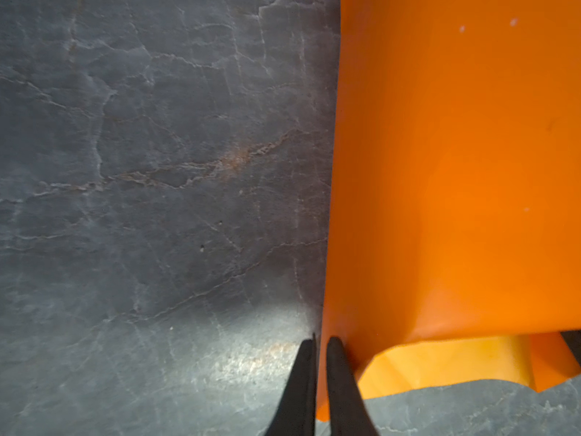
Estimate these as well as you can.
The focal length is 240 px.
Seen from the camera, the spot at (201, 234) lies at a depth of 13.3 cm.
Of the spot at (527, 111) and the spot at (150, 128), the lower depth value goes to the spot at (527, 111).
The camera sees the spot at (467, 410) at a depth of 15.6 cm.
The image puts the spot at (307, 306) at a depth of 14.1 cm.
